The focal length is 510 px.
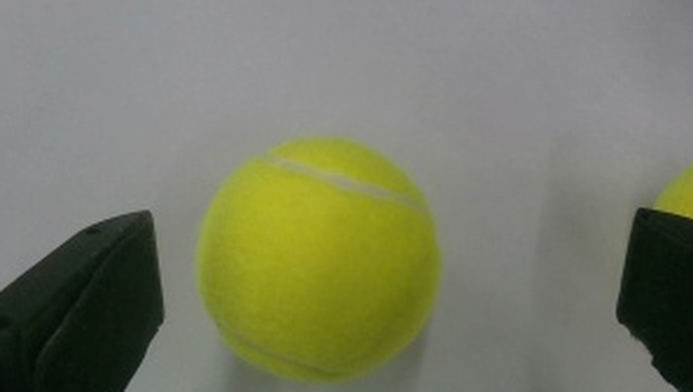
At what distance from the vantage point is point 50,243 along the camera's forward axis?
167 millimetres

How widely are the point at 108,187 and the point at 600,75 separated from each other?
20.8 centimetres

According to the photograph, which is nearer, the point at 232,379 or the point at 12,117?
the point at 232,379

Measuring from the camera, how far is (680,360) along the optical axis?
0.08m

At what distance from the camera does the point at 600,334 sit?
0.580 feet

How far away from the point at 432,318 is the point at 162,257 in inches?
3.70

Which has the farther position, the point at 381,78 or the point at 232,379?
the point at 381,78

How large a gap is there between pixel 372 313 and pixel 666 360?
5.8 centimetres

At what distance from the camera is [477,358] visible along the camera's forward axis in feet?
0.55

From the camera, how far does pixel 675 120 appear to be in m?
0.22

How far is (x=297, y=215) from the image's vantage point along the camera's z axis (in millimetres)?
114

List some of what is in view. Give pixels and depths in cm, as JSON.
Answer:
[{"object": "ball", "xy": [320, 257], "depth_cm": 11.3}]

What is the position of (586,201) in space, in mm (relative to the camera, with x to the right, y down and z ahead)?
(94, 2, 198)

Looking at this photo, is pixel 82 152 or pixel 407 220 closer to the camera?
pixel 407 220

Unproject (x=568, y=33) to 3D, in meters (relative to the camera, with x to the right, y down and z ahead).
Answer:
(0.101, -0.074, 0.233)

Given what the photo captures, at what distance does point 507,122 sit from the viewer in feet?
0.69

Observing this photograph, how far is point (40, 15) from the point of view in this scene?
20.3 cm

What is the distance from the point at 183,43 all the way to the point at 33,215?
0.09 m
